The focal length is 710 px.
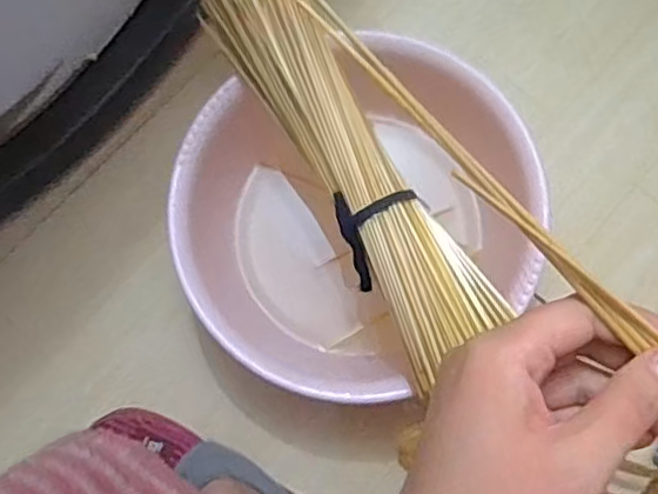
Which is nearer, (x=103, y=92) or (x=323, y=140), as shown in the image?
(x=323, y=140)

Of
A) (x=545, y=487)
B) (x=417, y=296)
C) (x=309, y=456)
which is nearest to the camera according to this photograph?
(x=545, y=487)

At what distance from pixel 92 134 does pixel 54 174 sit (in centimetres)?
6.1

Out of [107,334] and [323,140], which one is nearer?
[323,140]

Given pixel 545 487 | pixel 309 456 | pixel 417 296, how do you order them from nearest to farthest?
pixel 545 487
pixel 417 296
pixel 309 456

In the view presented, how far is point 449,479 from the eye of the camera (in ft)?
0.825

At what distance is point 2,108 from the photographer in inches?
28.48

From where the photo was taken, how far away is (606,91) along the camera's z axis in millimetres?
819

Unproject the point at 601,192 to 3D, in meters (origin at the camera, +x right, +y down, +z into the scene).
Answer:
(0.309, -0.062, 0.796)

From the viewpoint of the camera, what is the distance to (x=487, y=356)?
26.4 cm

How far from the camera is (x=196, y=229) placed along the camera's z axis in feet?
2.303

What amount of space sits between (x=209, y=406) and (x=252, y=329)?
130 mm

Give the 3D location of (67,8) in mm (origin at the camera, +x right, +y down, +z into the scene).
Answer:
(-257, -234, 708)

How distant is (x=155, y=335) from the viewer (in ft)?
2.626

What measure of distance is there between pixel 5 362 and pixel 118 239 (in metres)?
0.182

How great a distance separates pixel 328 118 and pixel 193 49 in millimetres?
249

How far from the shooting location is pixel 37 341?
80.4 centimetres

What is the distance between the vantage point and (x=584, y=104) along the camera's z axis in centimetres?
81.8

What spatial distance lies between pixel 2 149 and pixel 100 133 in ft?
0.332

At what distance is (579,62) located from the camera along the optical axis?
32.41 inches

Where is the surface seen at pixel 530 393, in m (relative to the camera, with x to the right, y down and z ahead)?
(0.073, 0.053, 0.256)

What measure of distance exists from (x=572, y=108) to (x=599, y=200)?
0.371 feet
